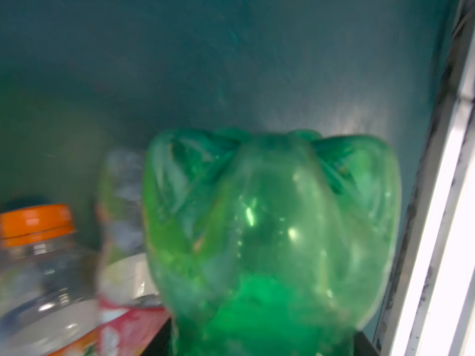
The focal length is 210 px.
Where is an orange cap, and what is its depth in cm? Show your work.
Position in the image: (29, 225)
Endpoints: (30, 207), (38, 241)
Span in pixels = √((38 − 30)² + (241 − 207)²) = 35 px
True span ≈ 1.9 cm
Depth = focal length × true span / span in pixels = 210 × 1.9 / 35 = 11.4 cm
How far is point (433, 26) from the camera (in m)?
0.135
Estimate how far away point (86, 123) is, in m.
0.152
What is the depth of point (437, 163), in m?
0.144
